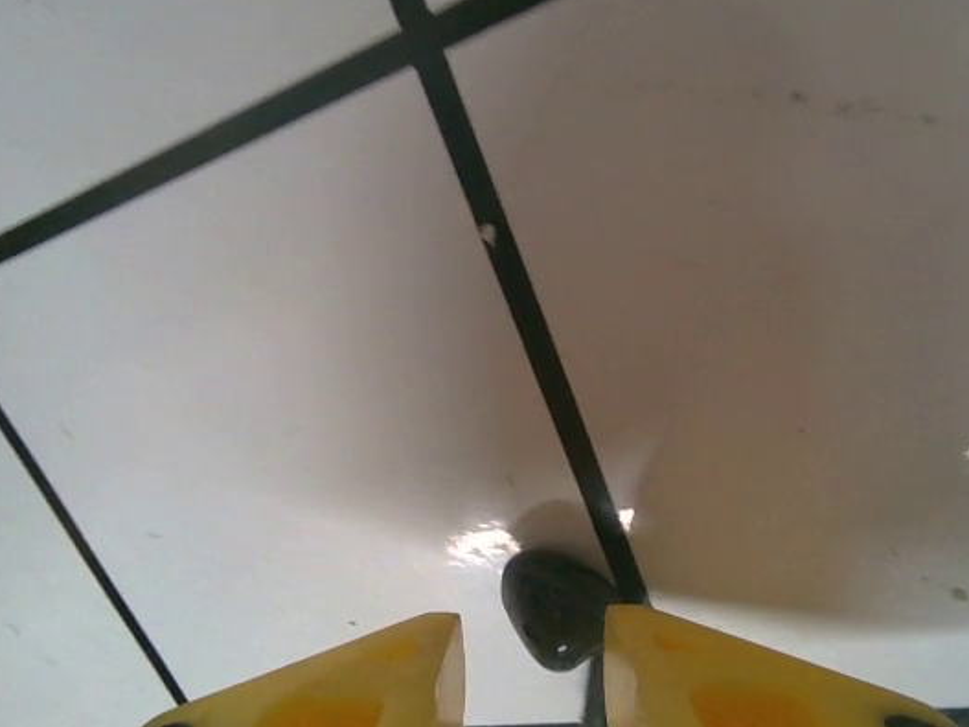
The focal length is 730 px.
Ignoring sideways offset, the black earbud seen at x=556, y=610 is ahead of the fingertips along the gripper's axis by 0.006 meters.
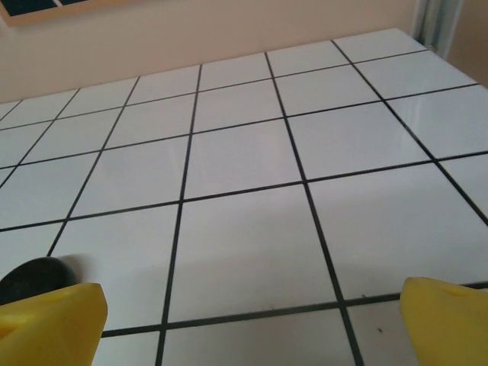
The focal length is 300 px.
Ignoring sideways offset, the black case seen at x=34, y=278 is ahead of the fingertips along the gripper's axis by 0.072 meters.
